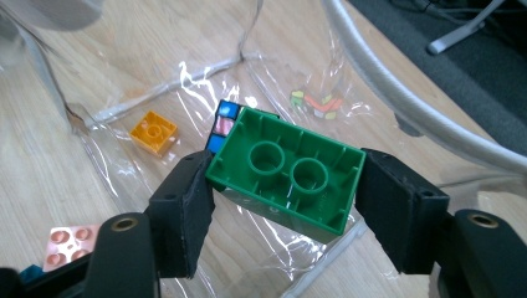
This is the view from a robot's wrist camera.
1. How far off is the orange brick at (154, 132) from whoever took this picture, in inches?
It's roughly 10.1 inches from the lens.
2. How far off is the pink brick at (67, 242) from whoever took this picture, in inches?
It's roughly 8.0 inches from the lens.
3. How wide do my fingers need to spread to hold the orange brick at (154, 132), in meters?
Looks like 0.035 meters.
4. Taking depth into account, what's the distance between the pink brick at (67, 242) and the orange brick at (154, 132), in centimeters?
The distance is about 11.2 centimeters.
